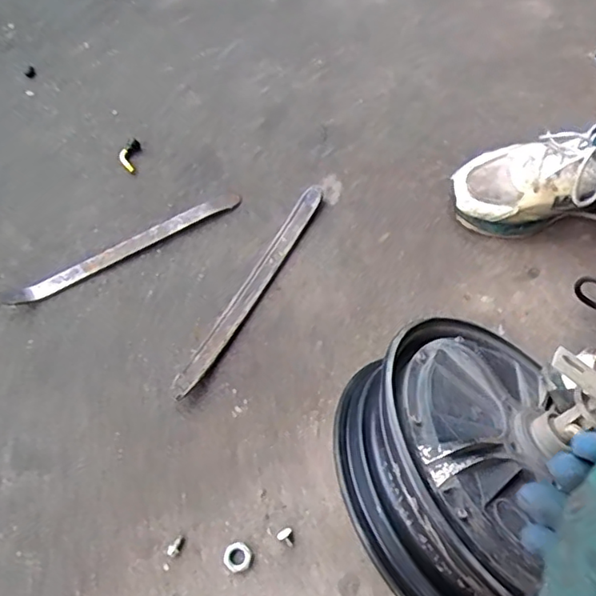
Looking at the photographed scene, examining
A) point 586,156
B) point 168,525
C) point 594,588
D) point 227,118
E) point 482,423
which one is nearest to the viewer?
point 594,588

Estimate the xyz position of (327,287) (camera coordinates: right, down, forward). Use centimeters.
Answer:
(3.3, -1.1, 62.8)

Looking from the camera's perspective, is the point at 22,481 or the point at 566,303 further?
the point at 566,303

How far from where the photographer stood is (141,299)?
60.9cm

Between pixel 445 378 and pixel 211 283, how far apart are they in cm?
29.4

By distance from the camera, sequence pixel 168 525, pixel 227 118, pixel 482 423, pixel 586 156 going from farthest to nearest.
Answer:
pixel 227 118, pixel 586 156, pixel 168 525, pixel 482 423

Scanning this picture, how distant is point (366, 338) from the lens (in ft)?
1.982

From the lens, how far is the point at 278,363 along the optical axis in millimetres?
593

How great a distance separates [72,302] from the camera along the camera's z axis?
1.969ft

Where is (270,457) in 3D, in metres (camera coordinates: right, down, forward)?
(-0.027, 0.156, 0.552)

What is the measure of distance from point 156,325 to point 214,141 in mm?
238

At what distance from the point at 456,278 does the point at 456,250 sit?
0.037 meters

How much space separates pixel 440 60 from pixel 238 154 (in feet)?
0.964

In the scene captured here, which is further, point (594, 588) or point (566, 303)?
point (566, 303)

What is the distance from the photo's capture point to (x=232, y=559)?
1.666 feet

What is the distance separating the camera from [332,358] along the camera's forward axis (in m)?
0.597

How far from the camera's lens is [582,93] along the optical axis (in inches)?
28.34

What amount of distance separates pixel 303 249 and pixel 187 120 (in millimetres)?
221

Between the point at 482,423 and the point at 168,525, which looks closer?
the point at 482,423

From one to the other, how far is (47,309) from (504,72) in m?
0.623

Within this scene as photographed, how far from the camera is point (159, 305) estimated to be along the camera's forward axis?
610 mm

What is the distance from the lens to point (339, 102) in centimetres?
72.2

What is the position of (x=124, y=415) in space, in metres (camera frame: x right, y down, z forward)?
(-0.170, 0.116, 0.559)
